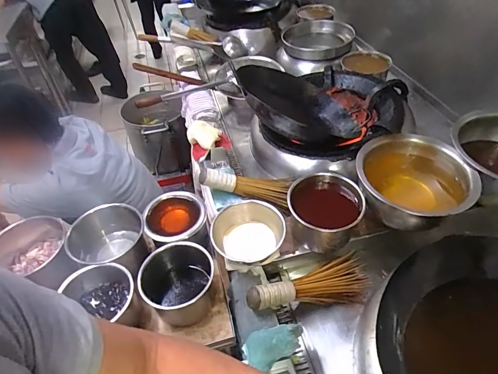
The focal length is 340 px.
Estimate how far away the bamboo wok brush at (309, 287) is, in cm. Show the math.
Opposite edges: (248, 307), (362, 265)
Real size across the line of sight ~ 27.3 cm
Size in the image = sqrt((362 - 248)**2 + (307 - 265)**2) = 121 px
Depth = focal length * real size / size in the image = 340 * 27.3 / 121 = 76.7 cm
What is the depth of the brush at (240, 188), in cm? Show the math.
Opposite edges: (199, 179), (287, 194)
Real size across the line of sight ~ 24.9 cm
Size in the image = sqrt((287 - 199)**2 + (194 - 179)**2) = 89 px
Depth = focal length * real size / size in the image = 340 * 24.9 / 89 = 95.1 cm
